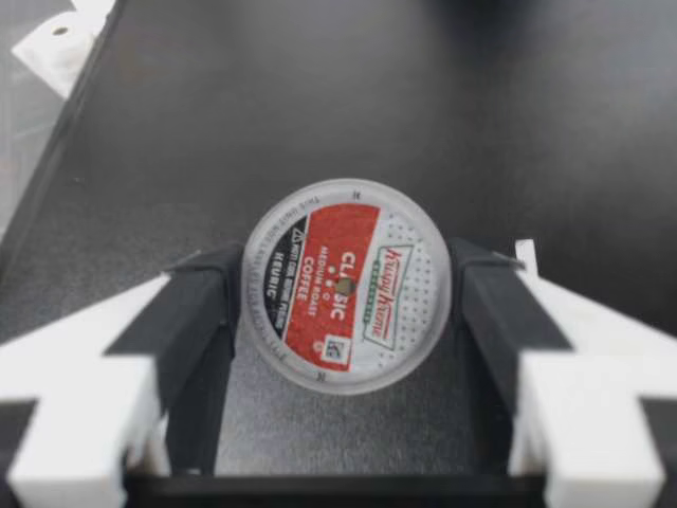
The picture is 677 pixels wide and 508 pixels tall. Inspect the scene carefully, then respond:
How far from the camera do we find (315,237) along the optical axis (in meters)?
0.12

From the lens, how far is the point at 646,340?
0.243 feet

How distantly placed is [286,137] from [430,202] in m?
0.11

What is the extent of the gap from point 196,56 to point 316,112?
126mm

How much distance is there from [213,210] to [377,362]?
29.5 cm

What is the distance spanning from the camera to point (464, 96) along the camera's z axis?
417 mm

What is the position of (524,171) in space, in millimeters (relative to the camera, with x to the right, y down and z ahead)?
(104, -51, 371)

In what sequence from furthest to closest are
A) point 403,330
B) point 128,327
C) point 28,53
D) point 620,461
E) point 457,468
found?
1. point 28,53
2. point 457,468
3. point 403,330
4. point 128,327
5. point 620,461

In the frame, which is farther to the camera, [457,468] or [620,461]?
[457,468]

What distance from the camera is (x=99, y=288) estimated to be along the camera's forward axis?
1.237 feet

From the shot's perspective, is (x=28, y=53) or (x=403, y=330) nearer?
(x=403, y=330)

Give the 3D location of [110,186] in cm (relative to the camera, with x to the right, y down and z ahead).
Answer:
(-14.3, -4.9, 42.9)

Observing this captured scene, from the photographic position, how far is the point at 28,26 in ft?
1.91

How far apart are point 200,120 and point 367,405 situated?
0.794ft

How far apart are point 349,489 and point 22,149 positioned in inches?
18.72

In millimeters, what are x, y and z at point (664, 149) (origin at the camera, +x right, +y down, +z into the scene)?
(179, -62, 365)

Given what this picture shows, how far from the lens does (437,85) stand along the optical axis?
42.8 centimetres

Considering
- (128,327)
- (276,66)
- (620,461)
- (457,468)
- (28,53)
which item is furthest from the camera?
(28,53)

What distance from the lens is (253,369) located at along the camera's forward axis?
0.33m

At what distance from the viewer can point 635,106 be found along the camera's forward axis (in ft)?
1.27

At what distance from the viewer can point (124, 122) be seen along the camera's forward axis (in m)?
0.47

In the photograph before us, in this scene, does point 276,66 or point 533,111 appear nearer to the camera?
point 533,111

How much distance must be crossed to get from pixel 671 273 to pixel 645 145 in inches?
3.45
